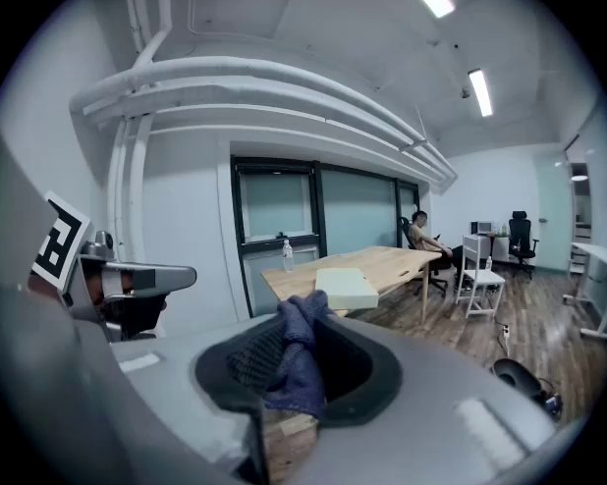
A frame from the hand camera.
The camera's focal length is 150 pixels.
The surface at [198, 316] or the surface at [406, 154], farther from camera?
Answer:
surface at [406, 154]
The surface at [402, 242] is how far from the camera? I need it in m. No need to be exact. Just the number.
Answer:
2.5
From where the camera sits, does the surface at [214, 270] lie nearer than the surface at [300, 162]?
Answer:
Yes
How far is the surface at [406, 154] away from the surface at [319, 214]? I need it in m. No need to be exact. Just the number.
Answer:
1.8
